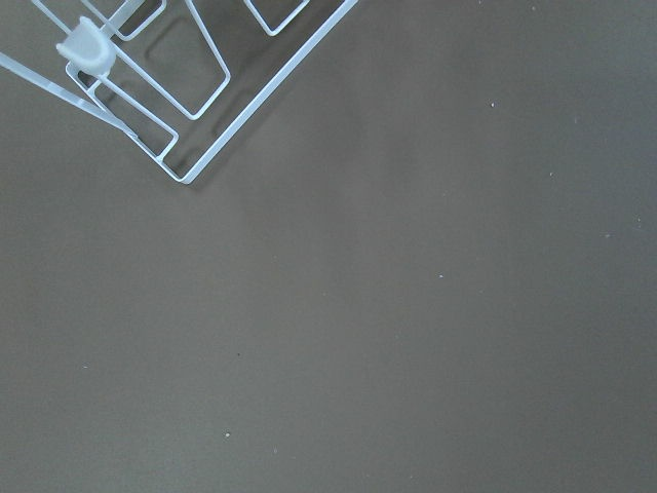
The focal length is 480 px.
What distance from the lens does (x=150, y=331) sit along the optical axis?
36.9 cm

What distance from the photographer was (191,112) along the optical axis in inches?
14.48

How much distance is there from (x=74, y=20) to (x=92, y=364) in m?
0.27

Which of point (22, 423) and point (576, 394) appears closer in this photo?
point (576, 394)

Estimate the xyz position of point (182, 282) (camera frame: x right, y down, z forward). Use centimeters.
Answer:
(-11.3, 2.6, 36.8)

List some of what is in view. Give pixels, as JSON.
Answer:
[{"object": "wire rack", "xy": [176, 92]}]

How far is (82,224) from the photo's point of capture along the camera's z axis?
1.231ft

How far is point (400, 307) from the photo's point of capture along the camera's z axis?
35.4 cm

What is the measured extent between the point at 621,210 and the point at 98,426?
1.396 ft

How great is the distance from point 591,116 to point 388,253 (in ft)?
0.58

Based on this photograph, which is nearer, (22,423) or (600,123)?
(600,123)

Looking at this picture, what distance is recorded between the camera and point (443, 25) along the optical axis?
354mm

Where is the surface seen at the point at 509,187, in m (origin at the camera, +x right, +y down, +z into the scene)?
(0.132, -0.045, 0.349)

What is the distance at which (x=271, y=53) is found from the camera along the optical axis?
0.36m

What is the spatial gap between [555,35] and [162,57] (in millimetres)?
296

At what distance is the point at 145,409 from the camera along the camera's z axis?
369mm

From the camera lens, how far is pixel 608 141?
0.34m
